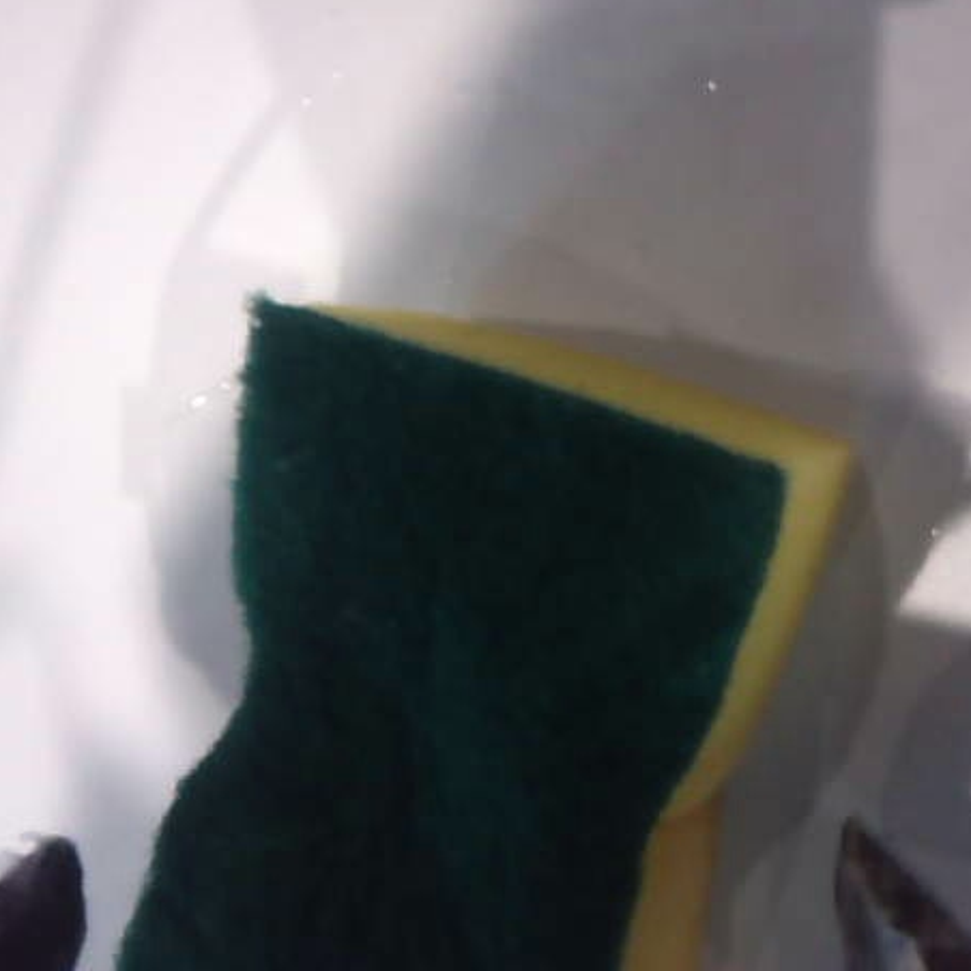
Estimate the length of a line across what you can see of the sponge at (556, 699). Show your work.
True size ≈ 6.4 cm
Opposite edges: (252, 637), (746, 739)
Size in pixels = sqrt((746 - 252)^2 + (739 - 637)^2) = 504 px
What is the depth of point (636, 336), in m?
0.122
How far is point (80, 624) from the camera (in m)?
0.194
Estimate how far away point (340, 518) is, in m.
0.116
